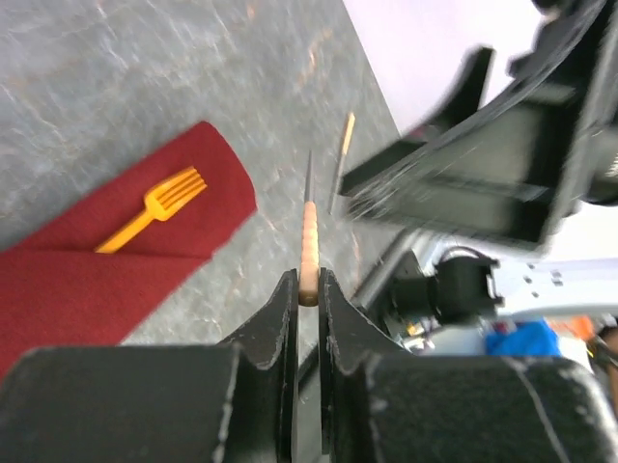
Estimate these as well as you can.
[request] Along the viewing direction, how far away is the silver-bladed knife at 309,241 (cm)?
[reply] ~16.7 cm
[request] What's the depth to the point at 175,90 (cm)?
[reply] ~35.1 cm
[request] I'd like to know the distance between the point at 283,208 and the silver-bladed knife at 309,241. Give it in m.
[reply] ~0.266 m
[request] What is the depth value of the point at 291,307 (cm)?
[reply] ~11.0 cm
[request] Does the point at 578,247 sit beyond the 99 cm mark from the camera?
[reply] no
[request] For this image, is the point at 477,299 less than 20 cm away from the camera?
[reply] no
